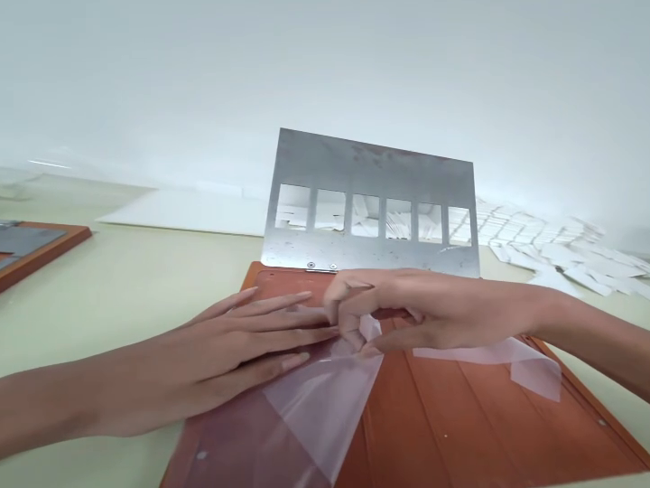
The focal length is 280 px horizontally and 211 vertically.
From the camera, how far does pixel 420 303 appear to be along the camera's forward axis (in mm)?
164

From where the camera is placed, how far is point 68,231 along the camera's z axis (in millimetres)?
372

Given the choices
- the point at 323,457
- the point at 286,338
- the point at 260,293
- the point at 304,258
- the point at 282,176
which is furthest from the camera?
the point at 282,176

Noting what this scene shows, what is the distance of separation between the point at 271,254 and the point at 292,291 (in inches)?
2.61

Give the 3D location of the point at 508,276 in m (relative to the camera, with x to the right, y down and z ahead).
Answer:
(0.300, 0.069, 0.424)

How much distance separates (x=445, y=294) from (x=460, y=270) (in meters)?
0.225

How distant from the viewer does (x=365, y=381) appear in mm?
188

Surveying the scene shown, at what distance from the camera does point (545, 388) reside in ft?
0.648

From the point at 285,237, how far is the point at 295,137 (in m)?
0.182

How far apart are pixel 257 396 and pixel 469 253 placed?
0.331 metres

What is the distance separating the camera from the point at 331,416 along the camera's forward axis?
165mm

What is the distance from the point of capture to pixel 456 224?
51.5 cm

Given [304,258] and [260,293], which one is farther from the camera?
[304,258]

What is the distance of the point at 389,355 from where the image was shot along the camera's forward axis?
22.5 cm

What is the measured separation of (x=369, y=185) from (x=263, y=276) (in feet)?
0.690

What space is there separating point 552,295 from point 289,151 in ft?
1.185

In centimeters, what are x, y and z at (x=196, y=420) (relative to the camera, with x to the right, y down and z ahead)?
(-7.5, 13.7, 16.3)

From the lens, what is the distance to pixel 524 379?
8.04 inches

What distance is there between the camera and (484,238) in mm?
526

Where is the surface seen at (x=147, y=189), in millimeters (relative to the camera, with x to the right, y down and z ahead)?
(-308, -122, 572)

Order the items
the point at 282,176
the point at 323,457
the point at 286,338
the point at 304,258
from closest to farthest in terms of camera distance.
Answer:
the point at 323,457
the point at 286,338
the point at 304,258
the point at 282,176
